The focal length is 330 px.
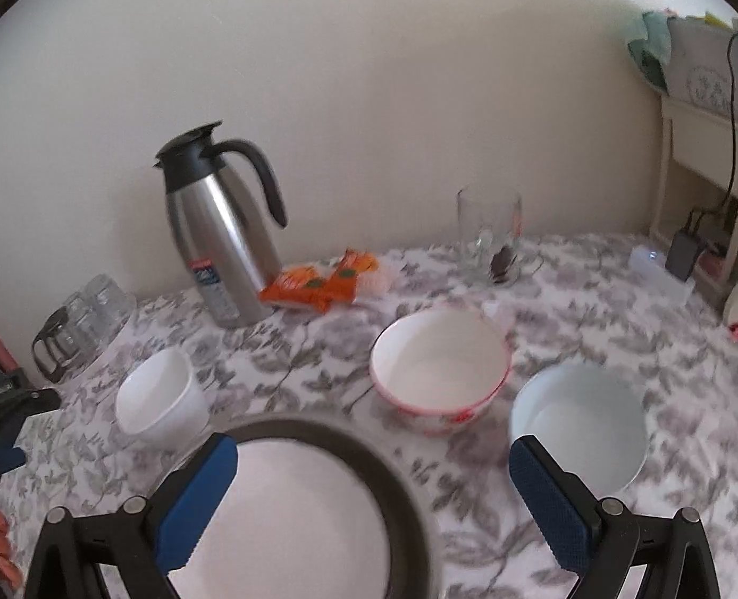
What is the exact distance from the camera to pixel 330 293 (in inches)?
15.96

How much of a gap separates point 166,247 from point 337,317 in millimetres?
407

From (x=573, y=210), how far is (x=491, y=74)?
10.83 inches

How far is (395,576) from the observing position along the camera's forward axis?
128 millimetres

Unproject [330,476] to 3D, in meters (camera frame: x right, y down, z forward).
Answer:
(-0.025, 0.115, 0.190)

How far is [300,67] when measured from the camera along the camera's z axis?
38.9cm

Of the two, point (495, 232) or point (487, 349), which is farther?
point (495, 232)

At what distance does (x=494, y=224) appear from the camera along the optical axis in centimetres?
34.8

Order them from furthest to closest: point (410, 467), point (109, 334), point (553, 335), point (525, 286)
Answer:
point (109, 334), point (525, 286), point (553, 335), point (410, 467)

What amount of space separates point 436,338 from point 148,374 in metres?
0.34

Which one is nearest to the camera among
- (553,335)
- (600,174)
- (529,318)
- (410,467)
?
(410,467)

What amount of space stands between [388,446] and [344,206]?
0.38 m

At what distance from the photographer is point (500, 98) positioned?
0.40 meters

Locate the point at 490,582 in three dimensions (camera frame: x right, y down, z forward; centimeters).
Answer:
(8.5, 19.1, 14.9)

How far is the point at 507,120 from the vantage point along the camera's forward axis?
1.384 feet

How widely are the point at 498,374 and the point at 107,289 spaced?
67.6 cm

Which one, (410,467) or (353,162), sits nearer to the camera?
(410,467)

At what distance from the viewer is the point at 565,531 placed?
0.180 ft

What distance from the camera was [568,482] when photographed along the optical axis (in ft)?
0.21

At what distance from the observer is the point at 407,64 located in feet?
1.27

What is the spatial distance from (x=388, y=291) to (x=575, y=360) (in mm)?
242

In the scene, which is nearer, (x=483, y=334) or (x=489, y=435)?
(x=489, y=435)

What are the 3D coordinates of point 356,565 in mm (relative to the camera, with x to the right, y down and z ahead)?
(-8, 155, 145)
